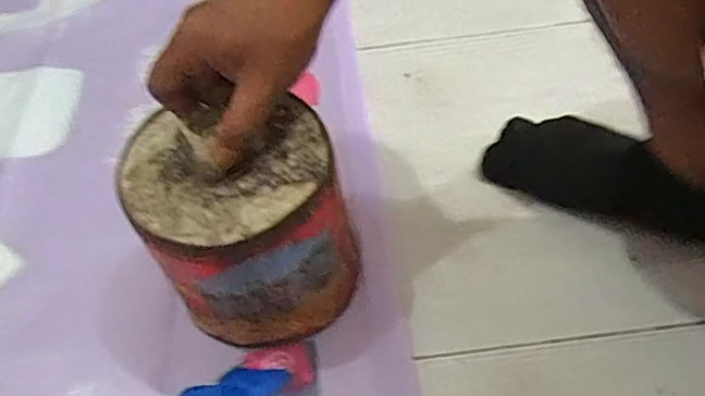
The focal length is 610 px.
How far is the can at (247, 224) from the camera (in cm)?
44.4
